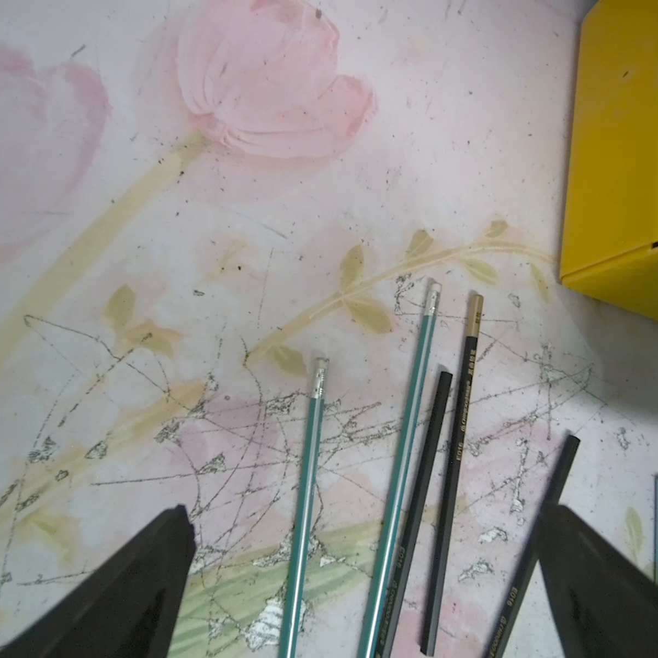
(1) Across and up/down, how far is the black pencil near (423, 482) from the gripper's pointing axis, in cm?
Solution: 3.1 cm to the right, 7.2 cm down
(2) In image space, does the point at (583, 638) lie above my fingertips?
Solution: no
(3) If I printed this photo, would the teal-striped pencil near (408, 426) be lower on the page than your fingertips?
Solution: no
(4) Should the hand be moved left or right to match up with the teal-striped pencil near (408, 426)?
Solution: right
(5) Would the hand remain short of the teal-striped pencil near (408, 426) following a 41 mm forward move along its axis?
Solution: yes
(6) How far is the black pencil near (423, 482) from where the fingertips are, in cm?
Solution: approximately 10.9 cm
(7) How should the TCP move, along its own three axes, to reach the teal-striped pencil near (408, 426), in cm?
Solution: 2.4 cm to the right, 5.0 cm down, 9.2 cm forward
